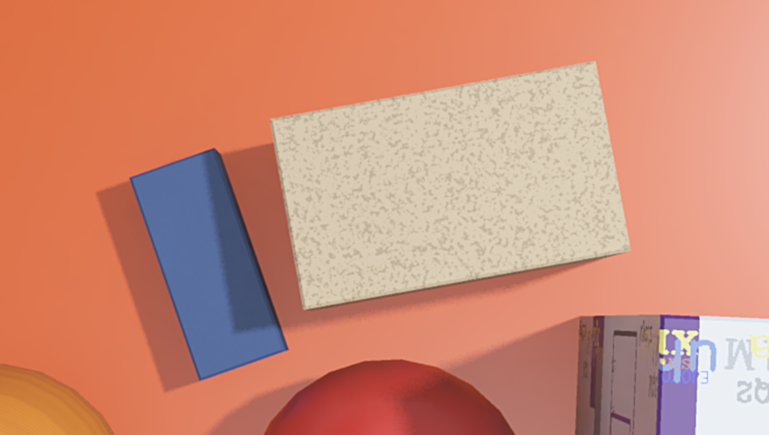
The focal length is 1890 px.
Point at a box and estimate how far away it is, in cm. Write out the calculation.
Pixel: (450, 186)
Edges: (287, 215), (612, 157)
Size in the image = sqrt((612 - 287)**2 + (215 - 157)**2) = 330 px
Actual size ~ 8.5 cm
Distance from the camera = focal length * actual size / size in the image = 1890 * 8.5 / 330 = 48.7 cm
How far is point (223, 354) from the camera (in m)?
0.521
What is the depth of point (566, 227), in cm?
48.5
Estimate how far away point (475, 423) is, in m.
0.484
